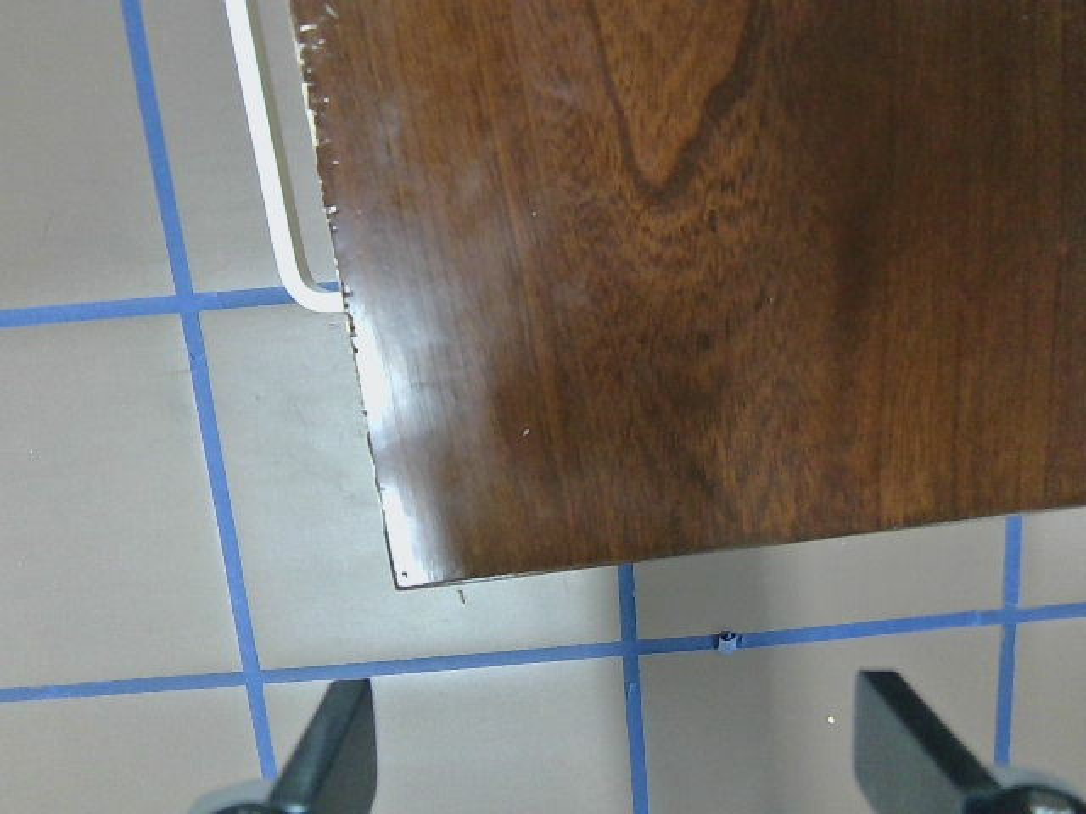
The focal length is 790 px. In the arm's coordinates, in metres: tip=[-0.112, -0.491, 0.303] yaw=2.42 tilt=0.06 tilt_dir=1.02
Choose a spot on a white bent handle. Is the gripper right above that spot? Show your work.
White bent handle: at (292, 267)
Spot straight below the gripper: (584, 532)
Error right in the picture ≈ -0.105 m
Error up in the picture ≈ 0.089 m
Picture right, in the arm's axes = (cos(yaw), sin(yaw)) = (cos(2.42), sin(2.42)) = (-0.751, 0.661)
Picture up, in the arm's axes = (-sin(yaw), cos(yaw)) = (-0.661, -0.751)
Move = error right * picture right + error up * picture up = -0.105 * (-0.751, 0.661) + 0.089 * (-0.661, -0.751) = (0.020, -0.136) m
New position = tip + move = (-0.112, -0.491) + (0.020, -0.136) = (-0.092, -0.627) m
Distance to move = sqrt(0.020^2 + (-0.136)^2) = 0.137 m
Lined up (within 0.02 m)? 0.137 >= 0.02, so no
